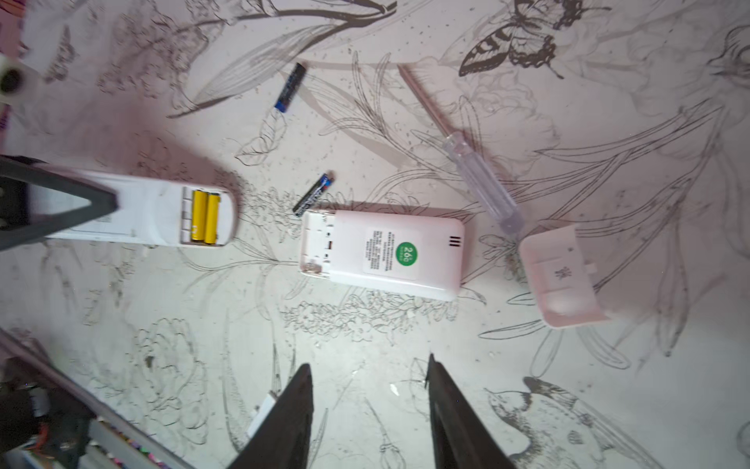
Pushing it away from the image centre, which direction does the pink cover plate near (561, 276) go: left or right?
right

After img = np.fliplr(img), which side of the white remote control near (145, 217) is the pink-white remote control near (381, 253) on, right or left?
left

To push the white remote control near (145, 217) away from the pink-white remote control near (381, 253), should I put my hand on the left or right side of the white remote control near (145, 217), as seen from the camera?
right

